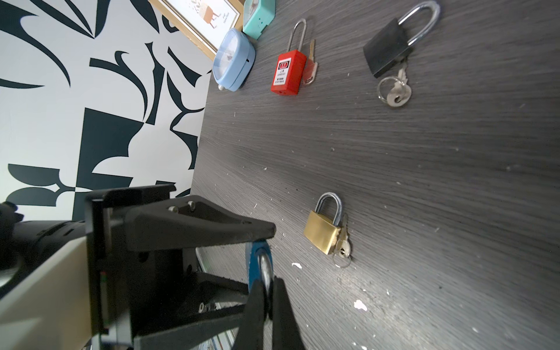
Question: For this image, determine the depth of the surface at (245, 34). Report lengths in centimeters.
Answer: 37.1 cm.

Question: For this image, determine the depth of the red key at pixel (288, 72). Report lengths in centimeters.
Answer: 24.7 cm.

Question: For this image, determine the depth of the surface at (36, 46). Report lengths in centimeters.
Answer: 45.7 cm.

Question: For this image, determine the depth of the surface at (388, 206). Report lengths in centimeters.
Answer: 15.2 cm.

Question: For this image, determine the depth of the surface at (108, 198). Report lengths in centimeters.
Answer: 11.0 cm.

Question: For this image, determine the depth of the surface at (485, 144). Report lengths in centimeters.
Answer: 11.4 cm.

